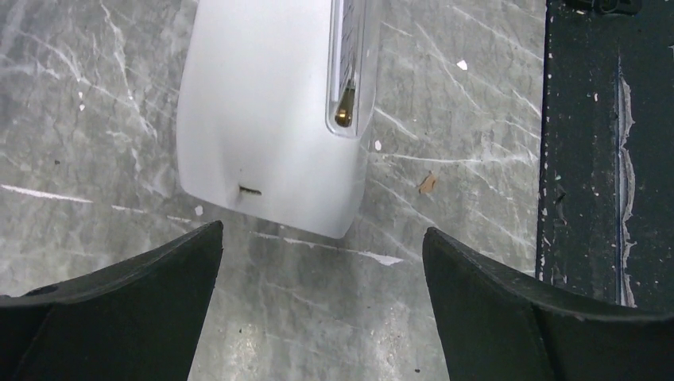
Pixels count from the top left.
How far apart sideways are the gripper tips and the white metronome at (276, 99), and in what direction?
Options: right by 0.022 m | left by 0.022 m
left by 0.022 m
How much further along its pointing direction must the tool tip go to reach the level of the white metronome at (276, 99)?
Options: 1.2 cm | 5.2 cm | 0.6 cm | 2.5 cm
5.2 cm
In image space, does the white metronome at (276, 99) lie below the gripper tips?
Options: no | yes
no
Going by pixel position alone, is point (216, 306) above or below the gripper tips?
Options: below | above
below
